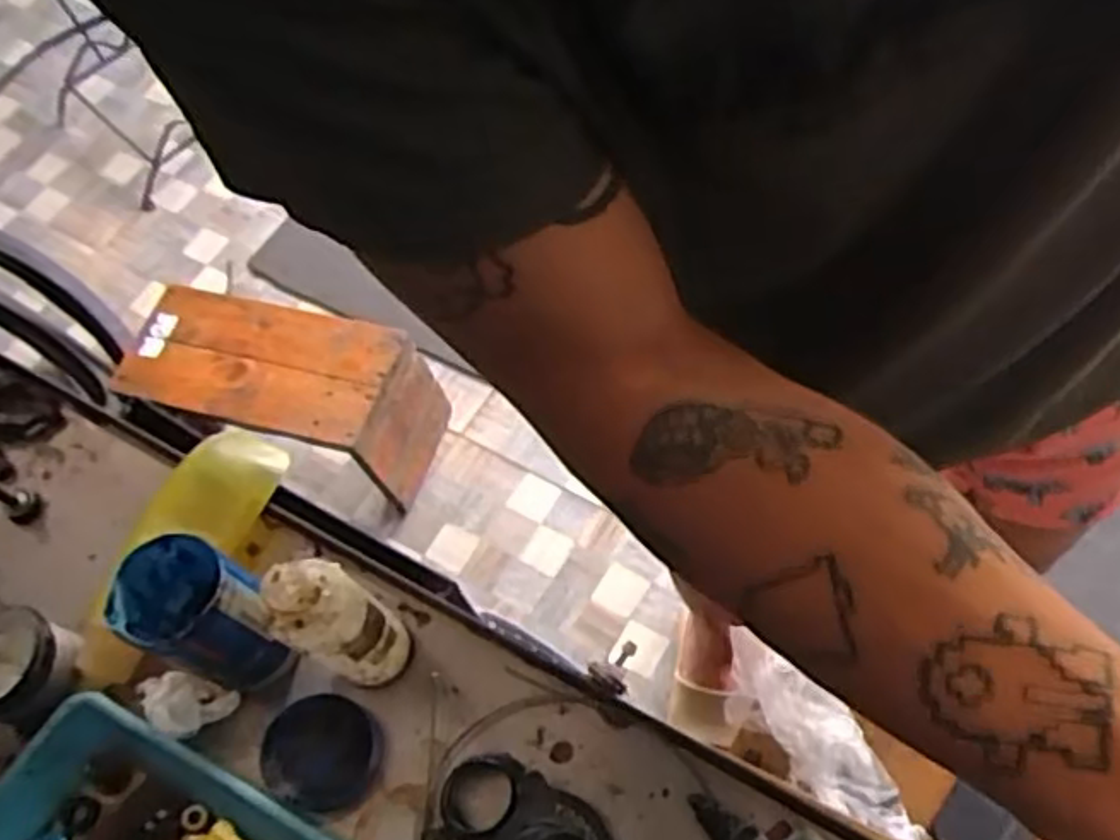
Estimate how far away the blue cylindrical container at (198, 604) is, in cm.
46.1
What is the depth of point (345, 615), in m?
0.432
